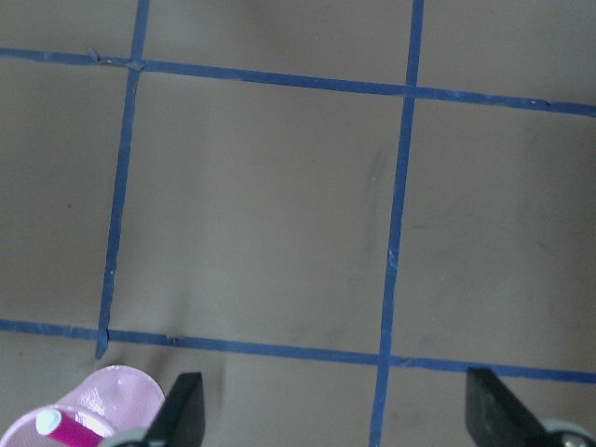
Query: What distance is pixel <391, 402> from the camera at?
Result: Looks like 375 mm.
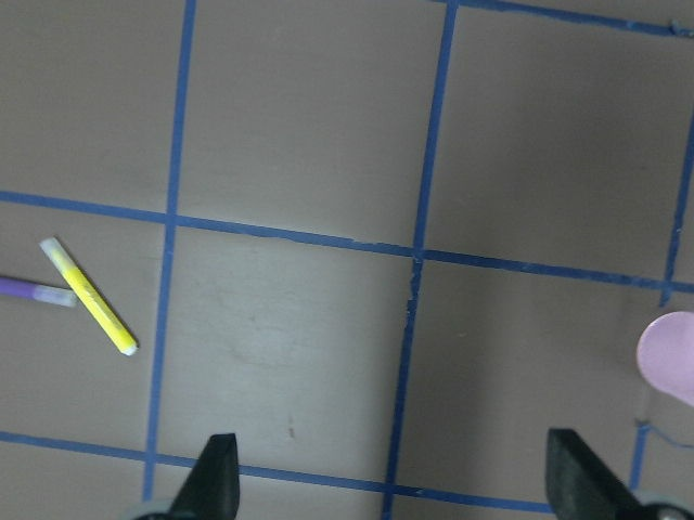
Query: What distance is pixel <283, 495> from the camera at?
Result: Looks like 506 mm.
